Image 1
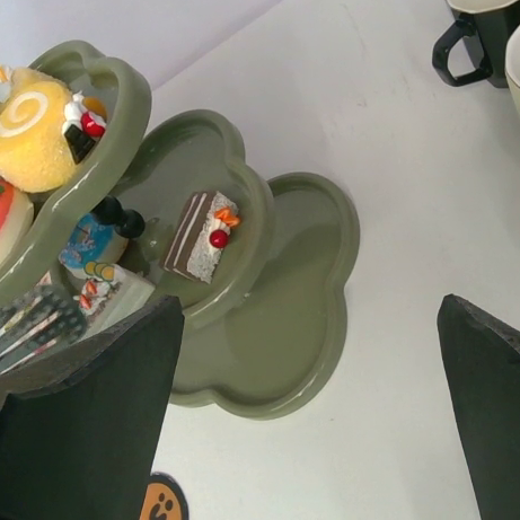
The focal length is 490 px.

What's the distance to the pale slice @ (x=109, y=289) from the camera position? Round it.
0.36 metres.
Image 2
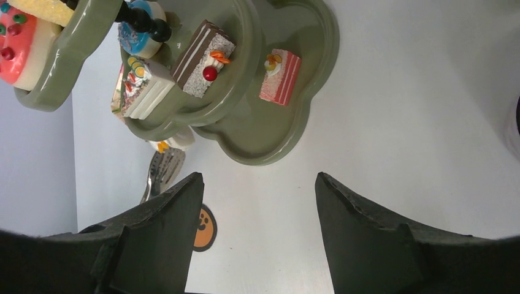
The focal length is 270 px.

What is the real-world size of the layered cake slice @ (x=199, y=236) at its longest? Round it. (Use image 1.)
0.07 metres.
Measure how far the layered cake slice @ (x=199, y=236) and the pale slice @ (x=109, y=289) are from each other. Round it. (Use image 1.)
0.08 metres.
